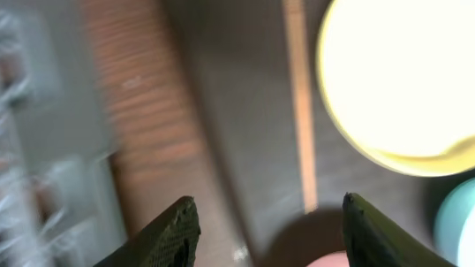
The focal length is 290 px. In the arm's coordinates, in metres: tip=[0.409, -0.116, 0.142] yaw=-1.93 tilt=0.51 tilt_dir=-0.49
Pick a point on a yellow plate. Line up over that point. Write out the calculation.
Yellow plate: pixel (430, 46)
Where the gripper would land: (250, 157)
Error right in the picture ≈ 0.157 m
Error up in the picture ≈ 0.099 m
Picture right, in the arm's axes = (cos(yaw), sin(yaw)) = (cos(-1.93), sin(-1.93)) = (-0.352, -0.936)
Picture up, in the arm's axes = (-sin(yaw), cos(yaw)) = (0.936, -0.352)
Move = error right × picture right + error up × picture up = 0.157 × (-0.352, -0.936) + 0.099 × (0.936, -0.352) = (0.037, -0.182) m
New position = tip + move = (0.409, -0.116) + (0.037, -0.182) = (0.446, -0.298) m
Length of the move = √(0.037² + (-0.182)²) = 0.186 m
Lined up before the move (within 0.02 m)? 0.186 ≥ 0.02, so no
